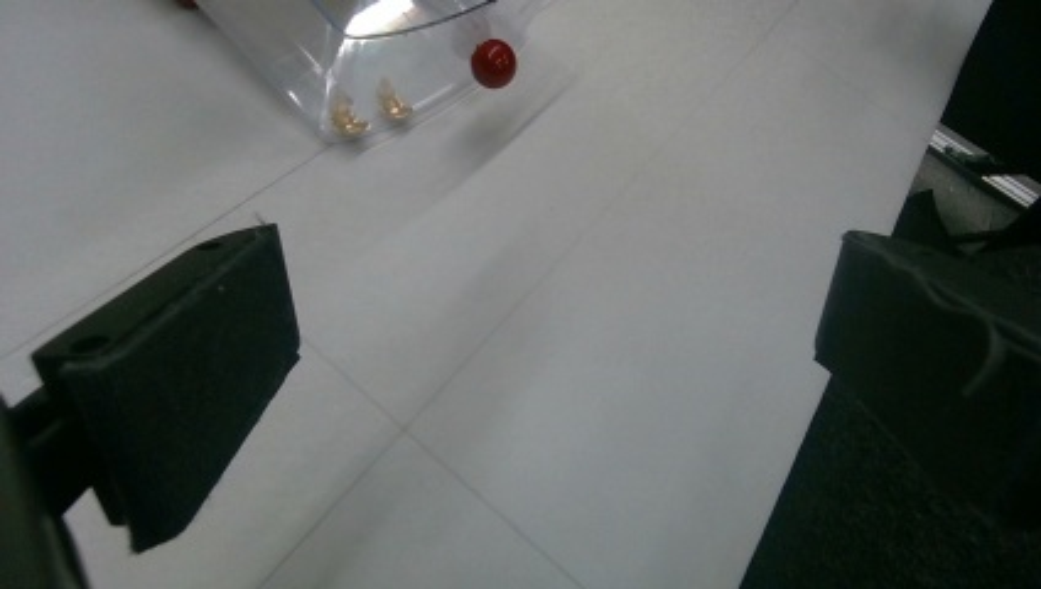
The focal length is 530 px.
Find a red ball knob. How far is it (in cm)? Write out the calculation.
Position in the image: (492, 60)
Endpoints: (494, 40), (494, 87)
Size in pixels = 87 - 40 = 47 px
Physical size ≈ 1.6 cm
Distance = focal length * physical size / size in pixels = 530 * 1.6 / 47 = 18.0 cm
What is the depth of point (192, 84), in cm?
19.5
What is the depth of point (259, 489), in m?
0.141
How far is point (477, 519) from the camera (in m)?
0.151
